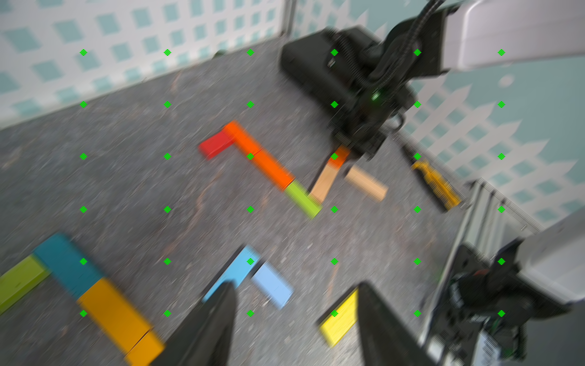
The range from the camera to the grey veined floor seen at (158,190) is 34.7 cm.
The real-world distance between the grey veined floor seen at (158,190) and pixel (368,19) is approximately 62.7 cm.
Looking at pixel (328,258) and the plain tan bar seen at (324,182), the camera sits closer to pixel (328,258).
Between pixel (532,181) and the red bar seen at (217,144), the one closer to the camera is the red bar seen at (217,144).
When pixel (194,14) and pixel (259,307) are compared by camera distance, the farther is pixel (194,14).
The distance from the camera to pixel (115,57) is 42.3 cm.
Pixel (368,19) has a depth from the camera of 54.4 cm.
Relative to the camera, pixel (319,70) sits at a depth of 51.3 cm.
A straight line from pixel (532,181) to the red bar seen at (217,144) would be 70.8 cm long.
